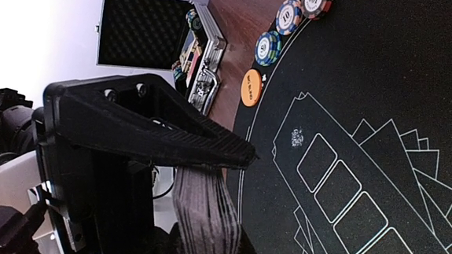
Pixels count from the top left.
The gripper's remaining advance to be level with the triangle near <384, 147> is 2.4 inches.
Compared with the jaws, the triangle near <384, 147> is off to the right.
